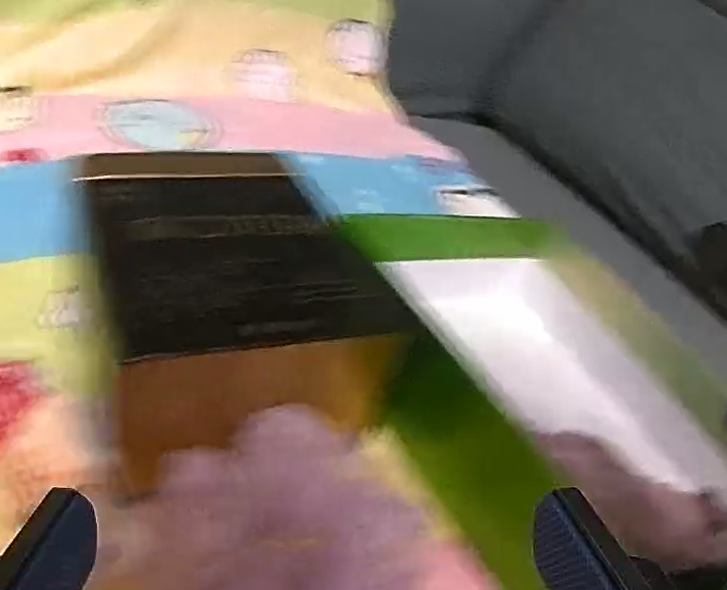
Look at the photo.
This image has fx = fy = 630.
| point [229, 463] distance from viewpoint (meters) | 0.23 |
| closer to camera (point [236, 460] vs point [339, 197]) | point [236, 460] |
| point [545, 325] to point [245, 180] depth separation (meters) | 0.16 |
